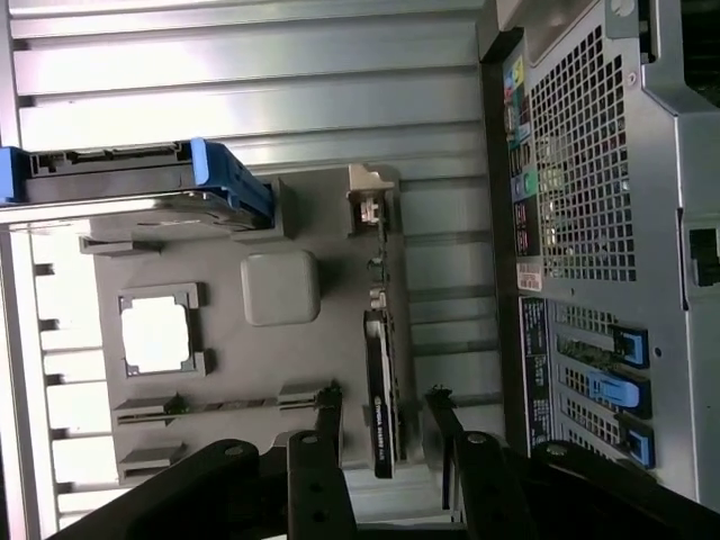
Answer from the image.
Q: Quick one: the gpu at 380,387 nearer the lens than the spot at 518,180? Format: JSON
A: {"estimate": true}
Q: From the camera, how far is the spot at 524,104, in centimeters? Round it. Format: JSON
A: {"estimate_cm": 26}
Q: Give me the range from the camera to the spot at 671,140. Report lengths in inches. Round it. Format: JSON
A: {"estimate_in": 6}
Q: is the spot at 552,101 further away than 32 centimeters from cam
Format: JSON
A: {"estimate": false}
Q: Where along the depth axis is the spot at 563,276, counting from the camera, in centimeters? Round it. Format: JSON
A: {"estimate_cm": 24}
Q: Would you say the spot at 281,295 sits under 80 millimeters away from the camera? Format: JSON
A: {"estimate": false}
